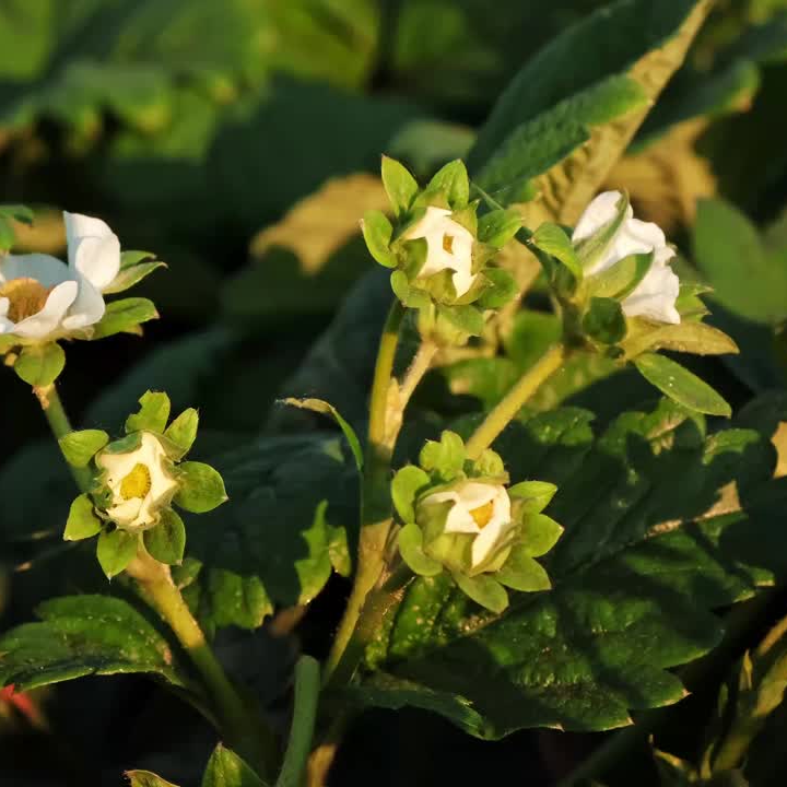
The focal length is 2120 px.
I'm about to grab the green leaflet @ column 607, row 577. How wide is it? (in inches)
Approximately 1.6 inches.
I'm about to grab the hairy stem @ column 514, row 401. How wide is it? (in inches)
Approximately 0.1 inches.
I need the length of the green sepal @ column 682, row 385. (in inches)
Approximately 0.5 inches.
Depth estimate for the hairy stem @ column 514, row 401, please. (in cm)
Approximately 25.9 centimetres.
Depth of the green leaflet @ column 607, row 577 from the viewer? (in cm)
Approximately 27.5 centimetres.
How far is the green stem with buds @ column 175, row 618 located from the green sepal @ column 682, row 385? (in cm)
Approximately 6.9 centimetres.
